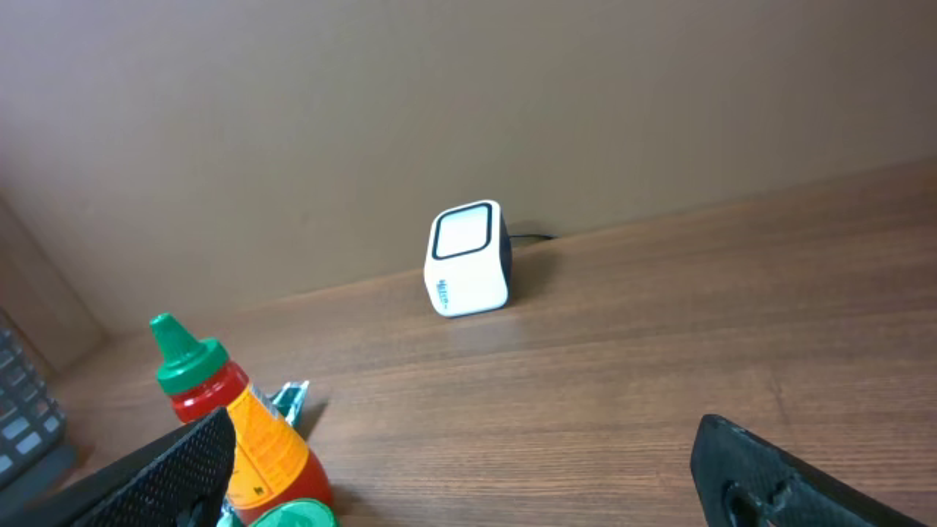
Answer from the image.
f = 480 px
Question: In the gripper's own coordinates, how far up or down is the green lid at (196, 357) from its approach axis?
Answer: You'd move 3.9 in down.

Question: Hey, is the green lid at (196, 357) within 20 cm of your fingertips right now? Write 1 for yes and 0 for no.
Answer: 0

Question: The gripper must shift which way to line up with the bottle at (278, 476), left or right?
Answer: From what I can see, left.

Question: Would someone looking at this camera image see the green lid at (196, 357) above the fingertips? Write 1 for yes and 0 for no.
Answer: 1.

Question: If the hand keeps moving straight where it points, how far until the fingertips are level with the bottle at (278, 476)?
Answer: 5.9 in or so.

